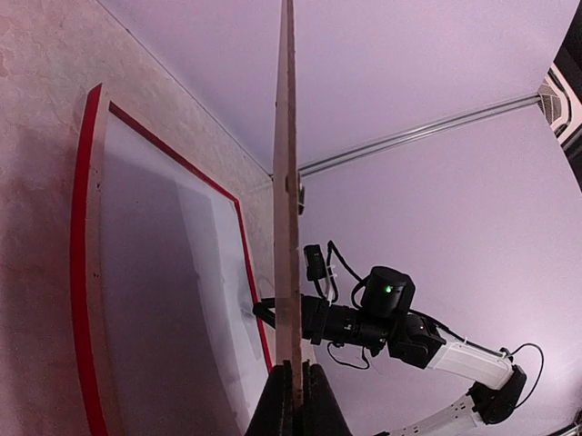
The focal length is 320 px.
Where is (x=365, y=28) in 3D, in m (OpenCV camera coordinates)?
(0.131, -0.341, 0.496)

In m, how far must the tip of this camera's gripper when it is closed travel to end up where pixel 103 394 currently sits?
0.16

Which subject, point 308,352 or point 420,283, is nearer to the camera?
point 308,352

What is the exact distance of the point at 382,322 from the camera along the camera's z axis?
0.46m

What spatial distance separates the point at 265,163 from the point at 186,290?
1.882ft

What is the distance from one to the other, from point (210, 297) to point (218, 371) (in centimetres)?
9.4

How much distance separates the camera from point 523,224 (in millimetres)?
764

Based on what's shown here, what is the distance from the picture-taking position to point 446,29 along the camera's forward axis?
51.9cm

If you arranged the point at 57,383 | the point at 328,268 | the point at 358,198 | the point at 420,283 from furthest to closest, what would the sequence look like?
the point at 358,198 > the point at 420,283 > the point at 328,268 > the point at 57,383

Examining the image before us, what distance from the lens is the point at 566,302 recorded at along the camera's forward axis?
67.0 cm

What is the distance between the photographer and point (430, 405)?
2.334 ft

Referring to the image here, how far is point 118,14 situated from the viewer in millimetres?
340

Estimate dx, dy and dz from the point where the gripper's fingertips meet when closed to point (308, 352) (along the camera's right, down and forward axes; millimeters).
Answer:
(40, 280, 650)

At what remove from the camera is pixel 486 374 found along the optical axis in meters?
0.44

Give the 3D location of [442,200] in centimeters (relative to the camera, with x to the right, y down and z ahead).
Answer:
(43.0, -5.3, 85.0)

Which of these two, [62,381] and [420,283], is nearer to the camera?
[62,381]

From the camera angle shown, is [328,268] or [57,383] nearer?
[57,383]

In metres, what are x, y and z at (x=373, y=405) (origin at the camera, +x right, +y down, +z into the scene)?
(0.221, 0.509, 0.755)

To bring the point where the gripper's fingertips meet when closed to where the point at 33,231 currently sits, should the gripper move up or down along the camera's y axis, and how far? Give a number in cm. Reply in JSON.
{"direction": "up", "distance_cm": 4.2}

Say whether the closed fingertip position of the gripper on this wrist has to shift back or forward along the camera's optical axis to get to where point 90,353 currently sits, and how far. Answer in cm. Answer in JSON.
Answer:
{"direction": "forward", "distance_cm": 7.9}

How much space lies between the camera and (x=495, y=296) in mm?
745

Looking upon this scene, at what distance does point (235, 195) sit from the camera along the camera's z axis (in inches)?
23.21

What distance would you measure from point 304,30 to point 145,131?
32.0 cm

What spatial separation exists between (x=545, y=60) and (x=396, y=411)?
1.08 metres

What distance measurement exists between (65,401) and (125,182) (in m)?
0.22

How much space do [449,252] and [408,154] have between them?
31.2 centimetres

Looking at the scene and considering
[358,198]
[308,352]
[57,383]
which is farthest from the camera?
[358,198]
